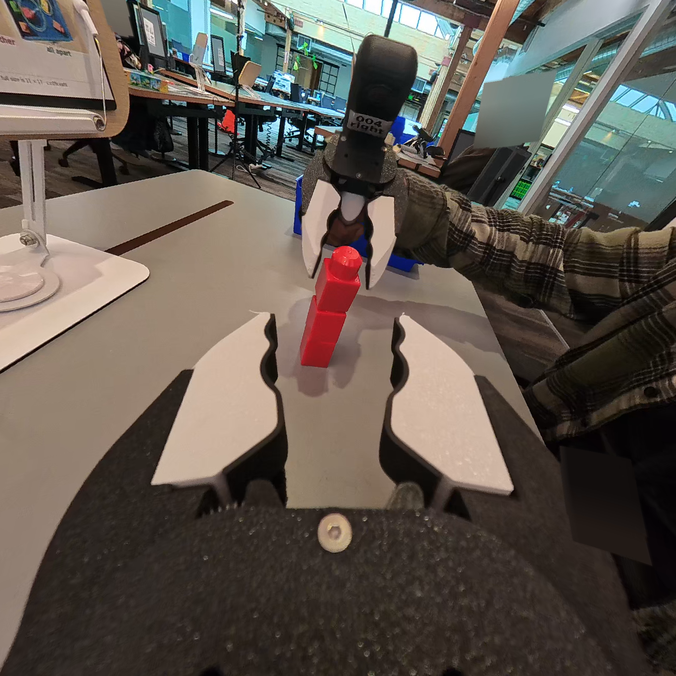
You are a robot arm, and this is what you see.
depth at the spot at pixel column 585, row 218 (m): 2.720
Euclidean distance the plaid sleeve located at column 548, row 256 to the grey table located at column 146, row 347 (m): 0.513
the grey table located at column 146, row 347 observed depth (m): 0.279
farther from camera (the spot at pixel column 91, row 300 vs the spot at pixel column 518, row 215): spot at pixel column 518, row 215
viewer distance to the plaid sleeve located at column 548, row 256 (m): 0.398
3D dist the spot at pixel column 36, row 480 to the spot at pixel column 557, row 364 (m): 0.599
